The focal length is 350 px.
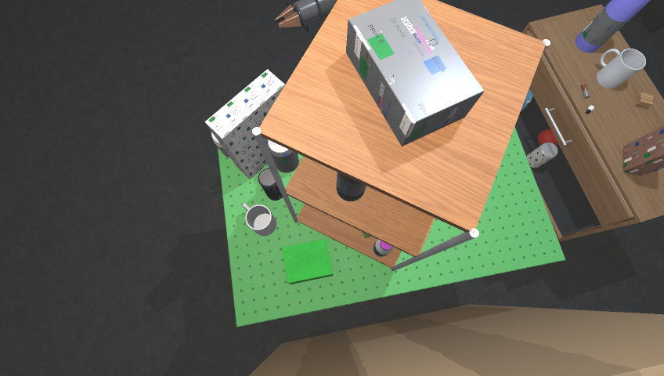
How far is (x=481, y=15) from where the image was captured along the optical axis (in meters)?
2.27

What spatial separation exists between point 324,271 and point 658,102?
134.3cm

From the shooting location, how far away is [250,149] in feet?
2.99

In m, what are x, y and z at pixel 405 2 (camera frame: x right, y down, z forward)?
(0.093, -0.234, 0.445)

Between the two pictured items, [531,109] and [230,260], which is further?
[531,109]

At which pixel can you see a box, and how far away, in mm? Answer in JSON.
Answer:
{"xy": [410, 69], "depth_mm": 416}

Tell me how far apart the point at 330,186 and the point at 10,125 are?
227.5 cm

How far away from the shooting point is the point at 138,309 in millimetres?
1735

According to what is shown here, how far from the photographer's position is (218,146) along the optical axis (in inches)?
38.76

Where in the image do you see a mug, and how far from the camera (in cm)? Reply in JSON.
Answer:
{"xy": [260, 219], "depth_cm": 100.3}

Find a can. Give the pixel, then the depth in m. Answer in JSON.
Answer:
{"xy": [269, 185], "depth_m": 0.897}

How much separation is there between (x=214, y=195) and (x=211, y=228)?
7.08 inches

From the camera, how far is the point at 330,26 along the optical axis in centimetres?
51.2

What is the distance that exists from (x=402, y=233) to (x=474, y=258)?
388 mm

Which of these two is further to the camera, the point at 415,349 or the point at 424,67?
the point at 415,349

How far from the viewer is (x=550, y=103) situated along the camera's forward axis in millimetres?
1346

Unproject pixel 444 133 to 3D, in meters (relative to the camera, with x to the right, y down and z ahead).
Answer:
(0.147, -0.071, 0.463)

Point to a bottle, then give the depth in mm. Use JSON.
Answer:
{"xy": [381, 248], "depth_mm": 886}

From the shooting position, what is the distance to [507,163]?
106.3 centimetres

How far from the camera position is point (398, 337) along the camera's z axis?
3.768 feet

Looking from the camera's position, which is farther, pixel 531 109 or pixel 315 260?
pixel 531 109
